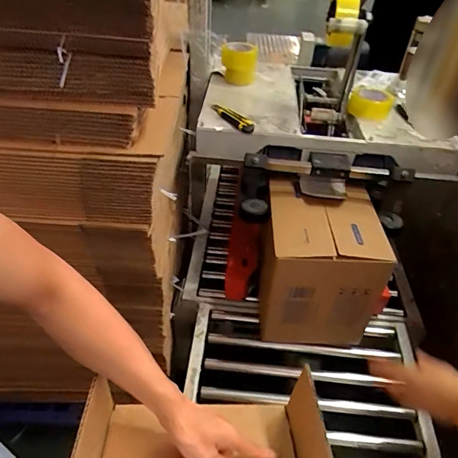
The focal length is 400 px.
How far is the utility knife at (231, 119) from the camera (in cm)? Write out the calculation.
Edge pixels: (211, 106), (253, 130)
True span across the view ≈ 13.4 cm
Apparent span = √((253 − 211)² + (130 − 106)²) = 48 px
Distance from the camera = focal length × true span / apparent span = 400 × 13.4 / 48 = 111.7 cm
